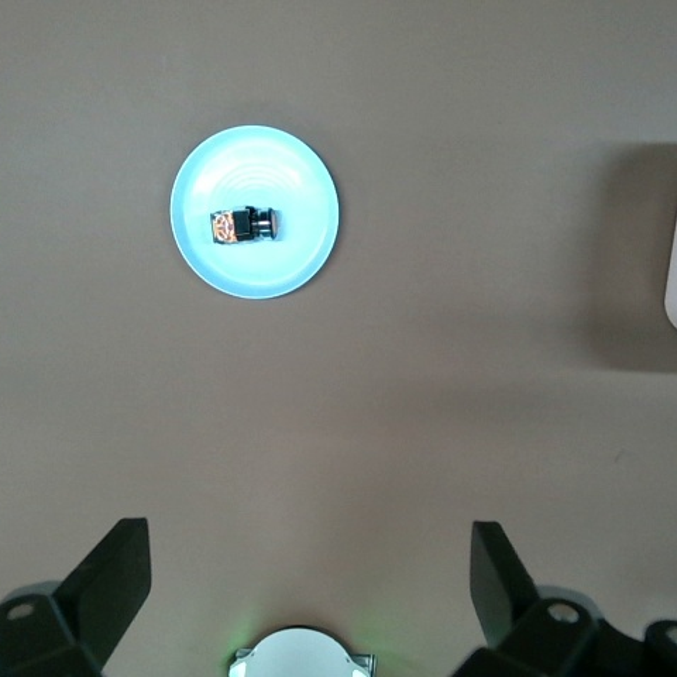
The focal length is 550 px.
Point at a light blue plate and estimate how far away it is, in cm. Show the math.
Location: (260, 168)
Edge pixels: (254, 126), (254, 298)
Apparent size = 298 − 126 = 172 px
Actual size ≈ 18.6 cm
Depth = focal length × actual size / apparent size = 550 × 18.6 / 172 = 59.5 cm
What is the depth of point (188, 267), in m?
0.63
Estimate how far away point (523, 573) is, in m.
0.12
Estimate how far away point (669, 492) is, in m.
0.68
